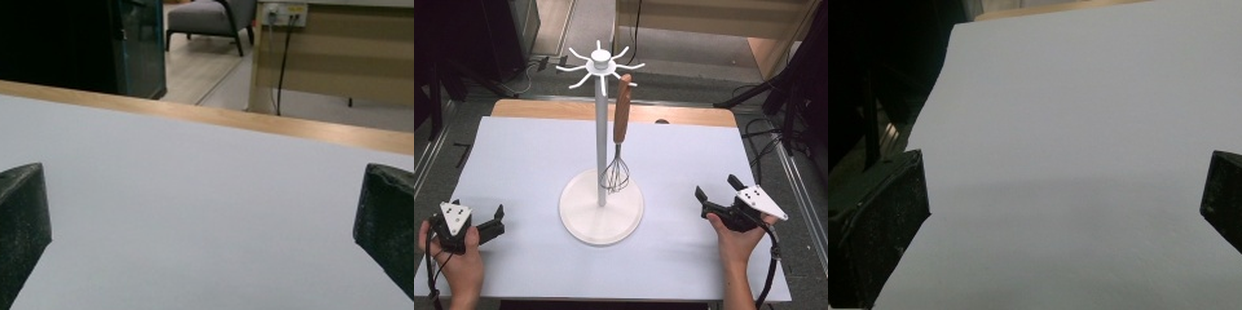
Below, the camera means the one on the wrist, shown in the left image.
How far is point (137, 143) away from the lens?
1.181ft

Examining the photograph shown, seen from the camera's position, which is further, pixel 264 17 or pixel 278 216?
pixel 264 17

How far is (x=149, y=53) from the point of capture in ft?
6.384

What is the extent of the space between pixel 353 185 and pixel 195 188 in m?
0.133

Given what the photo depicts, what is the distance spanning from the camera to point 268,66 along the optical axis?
1.487 meters

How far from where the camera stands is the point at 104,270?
212 millimetres

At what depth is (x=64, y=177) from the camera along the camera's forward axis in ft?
1.000

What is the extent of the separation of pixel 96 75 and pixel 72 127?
4.042ft

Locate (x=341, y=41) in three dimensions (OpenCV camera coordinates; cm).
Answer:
(50.2, -42.8, 133.7)

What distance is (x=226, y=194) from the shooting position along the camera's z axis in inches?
11.12

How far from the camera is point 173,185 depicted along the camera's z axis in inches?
11.58

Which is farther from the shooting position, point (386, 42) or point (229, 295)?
point (386, 42)

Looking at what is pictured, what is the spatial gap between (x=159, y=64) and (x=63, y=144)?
5.994ft

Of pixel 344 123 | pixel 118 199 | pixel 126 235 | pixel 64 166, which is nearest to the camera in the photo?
pixel 126 235

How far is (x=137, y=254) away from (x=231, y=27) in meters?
3.084

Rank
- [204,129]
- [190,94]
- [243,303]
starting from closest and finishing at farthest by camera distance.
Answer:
[243,303], [204,129], [190,94]

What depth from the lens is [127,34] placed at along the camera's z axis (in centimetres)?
163.2

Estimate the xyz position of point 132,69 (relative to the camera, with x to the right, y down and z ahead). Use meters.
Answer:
(-0.389, -0.443, 1.758)

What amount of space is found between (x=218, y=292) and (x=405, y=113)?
231.1 centimetres

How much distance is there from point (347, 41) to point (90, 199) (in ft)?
4.282

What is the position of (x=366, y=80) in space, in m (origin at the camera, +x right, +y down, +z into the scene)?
(0.610, -0.286, 1.366)

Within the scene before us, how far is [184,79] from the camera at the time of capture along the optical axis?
8.688 feet

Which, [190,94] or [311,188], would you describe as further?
[190,94]
